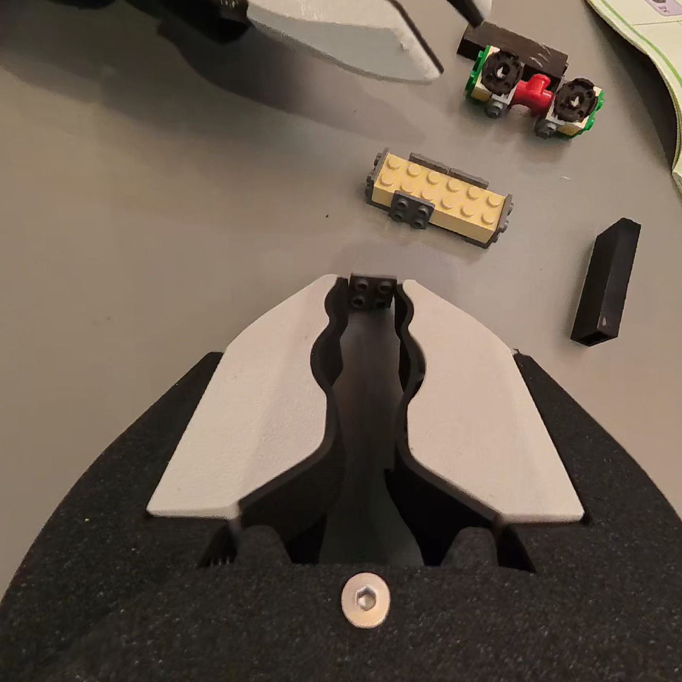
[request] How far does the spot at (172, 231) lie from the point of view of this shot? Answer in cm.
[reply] 16 cm
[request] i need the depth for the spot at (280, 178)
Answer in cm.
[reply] 16 cm
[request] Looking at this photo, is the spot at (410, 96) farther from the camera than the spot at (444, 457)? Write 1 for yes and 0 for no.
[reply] 1
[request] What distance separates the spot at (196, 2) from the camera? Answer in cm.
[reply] 18 cm
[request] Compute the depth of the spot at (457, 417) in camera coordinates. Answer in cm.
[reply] 8 cm
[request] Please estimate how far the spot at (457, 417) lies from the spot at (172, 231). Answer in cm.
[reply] 13 cm
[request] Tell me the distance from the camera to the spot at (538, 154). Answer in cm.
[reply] 17 cm
